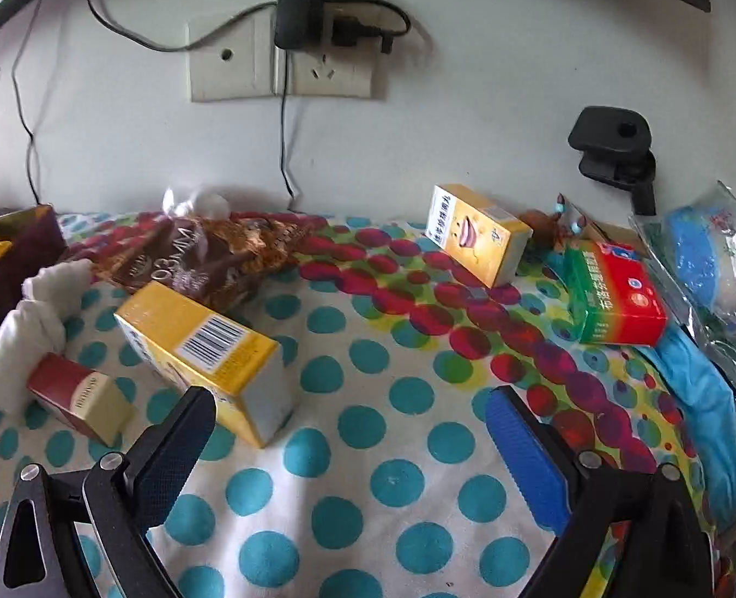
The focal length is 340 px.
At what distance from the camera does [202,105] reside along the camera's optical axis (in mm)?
248

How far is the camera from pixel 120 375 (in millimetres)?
158

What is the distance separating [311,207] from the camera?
1.056 feet

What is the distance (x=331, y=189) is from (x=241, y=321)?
166mm

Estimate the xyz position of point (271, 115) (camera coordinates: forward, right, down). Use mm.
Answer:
(259, -85, -164)

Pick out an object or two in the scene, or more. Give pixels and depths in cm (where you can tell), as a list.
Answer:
- white cloth roll [25, 338]
- yellow box [205, 355]: 12.0 cm
- small red box [74, 404]: 10.9 cm
- polka-dot table [396, 480]: 13.6 cm

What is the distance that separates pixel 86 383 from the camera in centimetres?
11.9

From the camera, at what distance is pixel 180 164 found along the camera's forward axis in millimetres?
285

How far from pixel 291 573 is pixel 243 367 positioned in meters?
0.088

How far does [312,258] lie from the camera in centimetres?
26.0

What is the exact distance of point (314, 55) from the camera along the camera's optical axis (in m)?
0.219

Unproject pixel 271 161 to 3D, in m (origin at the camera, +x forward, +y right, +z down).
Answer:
(0.289, -0.090, -0.130)

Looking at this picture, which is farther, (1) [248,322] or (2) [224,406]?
(1) [248,322]

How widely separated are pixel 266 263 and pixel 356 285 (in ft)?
0.228

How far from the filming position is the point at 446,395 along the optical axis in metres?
0.174

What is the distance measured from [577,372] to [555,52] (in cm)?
27.1

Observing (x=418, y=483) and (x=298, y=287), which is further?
(x=298, y=287)
